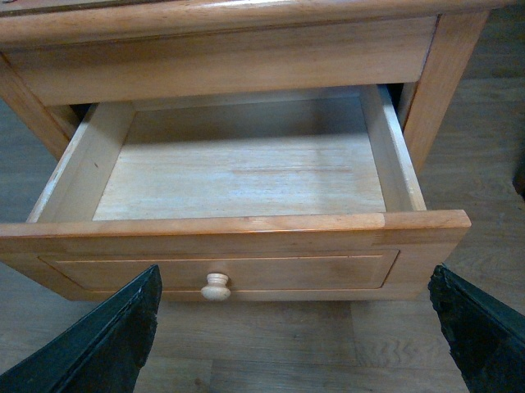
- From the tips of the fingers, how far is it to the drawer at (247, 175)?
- 296 mm
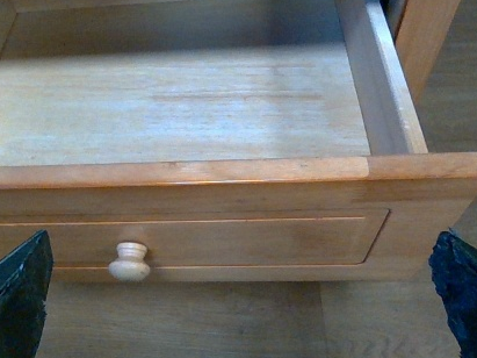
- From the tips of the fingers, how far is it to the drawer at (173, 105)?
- 294 mm
